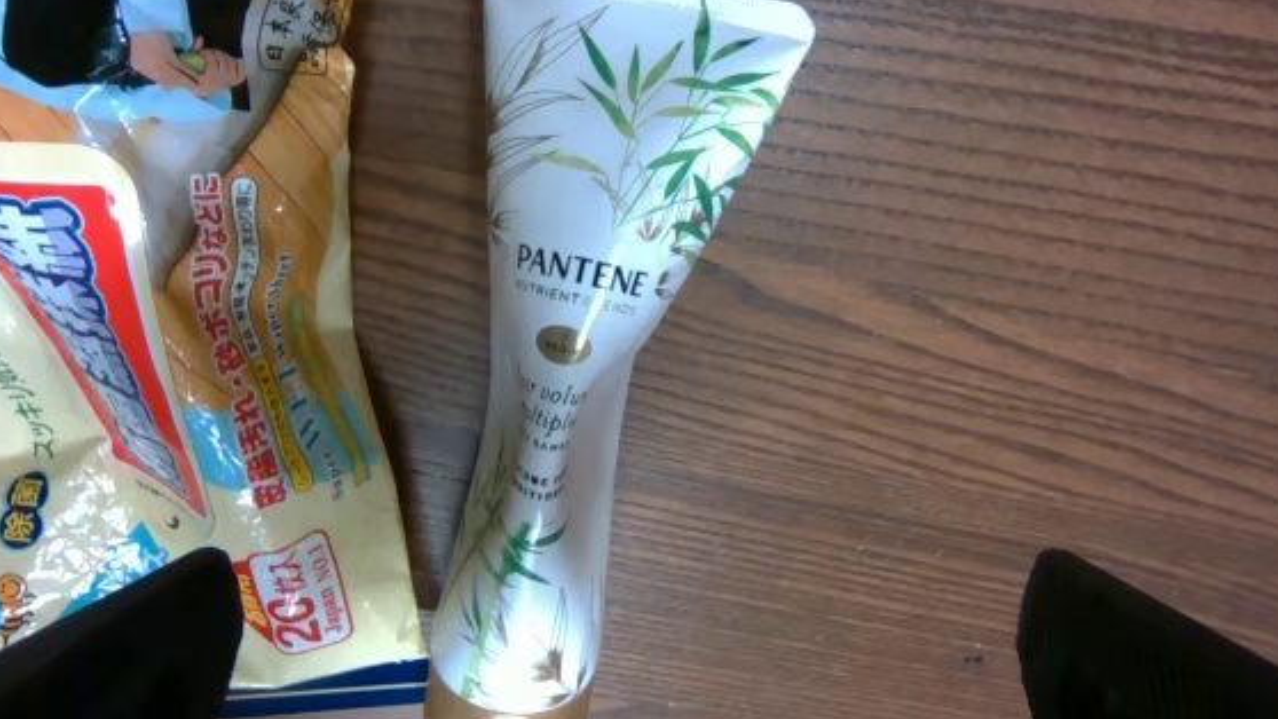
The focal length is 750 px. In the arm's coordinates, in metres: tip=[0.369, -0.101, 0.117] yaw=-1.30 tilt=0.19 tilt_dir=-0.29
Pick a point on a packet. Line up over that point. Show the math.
Packet: at (117, 72)
Where the gripper would land: (578, 386)
Error right in the image ≈ -0.087 m
Error up in the image ≈ 0.065 m
Image right, in the arm's axes = (cos(yaw), sin(yaw)) = (cos(-1.30), sin(-1.30)) = (0.267, -0.964)
Image up, in the arm's axes = (-sin(yaw), cos(yaw)) = (0.964, 0.267)
Move = error right · image right + error up · image up = -0.087 · (0.267, -0.964) + 0.065 · (0.964, 0.267) = (0.039, 0.101) m
New position = tip + move = (0.369, -0.101) + (0.039, 0.101) = (0.408, 0.000) m
Distance to move = √(0.039² + 0.101²) = 0.108 m
Lined up before moving (within 0.02 m)? 0.108 ≥ 0.02, so no
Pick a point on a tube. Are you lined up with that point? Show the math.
Tube: at (642, 62)
Where the gripper would land: (578, 386)
Error right in the image ≈ 0.015 m
Error up in the image ≈ 0.069 m
Image right, in the arm's axes = (cos(yaw), sin(yaw)) = (cos(-1.30), sin(-1.30)) = (0.267, -0.964)
Image up, in the arm's axes = (-sin(yaw), cos(yaw)) = (0.964, 0.267)
Move = error right · image right + error up · image up = 0.015 · (0.267, -0.964) + 0.069 · (0.964, 0.267) = (0.071, 0.004) m
New position = tip + move = (0.369, -0.101) + (0.071, 0.004) = (0.440, -0.097) m
Distance to move = √(0.071² + 0.004²) = 0.071 m
Lined up (within 0.02 m)? 0.071 ≥ 0.02, so no
